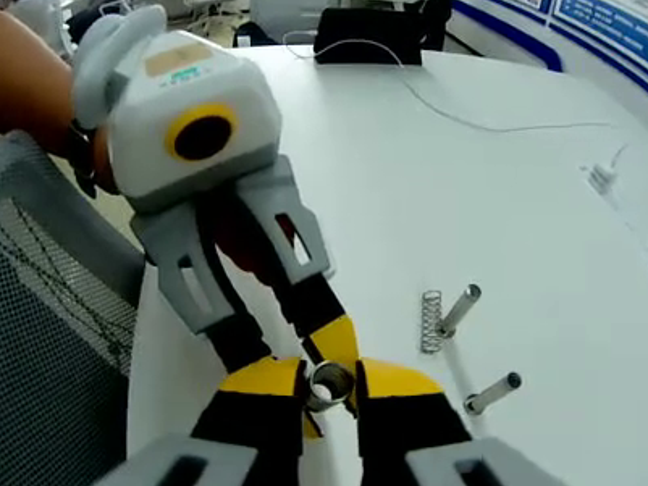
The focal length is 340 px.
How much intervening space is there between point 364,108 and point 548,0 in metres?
2.893

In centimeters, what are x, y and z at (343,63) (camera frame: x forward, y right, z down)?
(61.0, 3.8, -35.5)

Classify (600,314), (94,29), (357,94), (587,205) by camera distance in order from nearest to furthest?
1. (94,29)
2. (600,314)
3. (587,205)
4. (357,94)

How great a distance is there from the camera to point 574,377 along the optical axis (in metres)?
0.220

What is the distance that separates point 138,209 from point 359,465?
0.198 m

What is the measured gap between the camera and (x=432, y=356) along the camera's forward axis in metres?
0.241

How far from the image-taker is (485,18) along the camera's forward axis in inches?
110.18

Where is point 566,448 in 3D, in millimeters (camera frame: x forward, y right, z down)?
(180, 184, 170)

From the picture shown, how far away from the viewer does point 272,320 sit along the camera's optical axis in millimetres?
257

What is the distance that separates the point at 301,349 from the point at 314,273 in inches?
4.30

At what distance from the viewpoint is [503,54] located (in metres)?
2.697

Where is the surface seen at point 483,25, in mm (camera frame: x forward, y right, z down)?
(2852, 1760, -2330)

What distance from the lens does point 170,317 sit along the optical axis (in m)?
0.250

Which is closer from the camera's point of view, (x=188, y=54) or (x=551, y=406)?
(x=188, y=54)

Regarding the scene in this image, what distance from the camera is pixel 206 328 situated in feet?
0.453

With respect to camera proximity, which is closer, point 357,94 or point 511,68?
point 357,94

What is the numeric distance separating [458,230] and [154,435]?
0.324 meters

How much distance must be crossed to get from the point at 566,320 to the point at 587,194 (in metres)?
0.242

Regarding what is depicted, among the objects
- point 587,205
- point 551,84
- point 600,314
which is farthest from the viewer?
point 551,84

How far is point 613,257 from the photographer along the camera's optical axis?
307mm

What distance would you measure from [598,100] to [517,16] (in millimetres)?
2570

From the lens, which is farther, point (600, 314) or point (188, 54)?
point (600, 314)

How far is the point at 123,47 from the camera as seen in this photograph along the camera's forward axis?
0.101 metres
